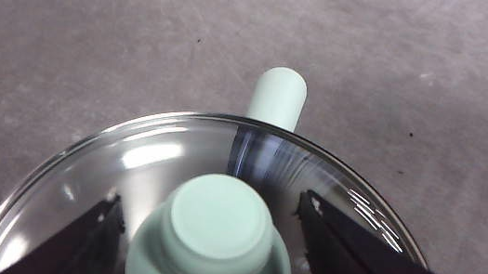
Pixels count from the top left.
Question: My fingers need to get to the round mint-green small steamer at (x=208, y=264). Left or right, up or down, forward or back, by how much each, in millimeters?
Answer: Left: 2 mm, down: 2 mm, back: 21 mm.

